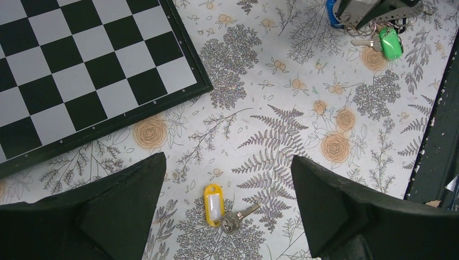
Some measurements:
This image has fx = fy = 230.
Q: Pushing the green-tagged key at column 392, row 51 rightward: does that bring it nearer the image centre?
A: no
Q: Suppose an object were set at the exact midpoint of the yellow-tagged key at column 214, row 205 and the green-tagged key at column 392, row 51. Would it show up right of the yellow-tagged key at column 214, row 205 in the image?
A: yes
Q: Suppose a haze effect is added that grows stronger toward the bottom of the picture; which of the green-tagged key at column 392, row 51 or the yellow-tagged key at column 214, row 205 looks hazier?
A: the yellow-tagged key
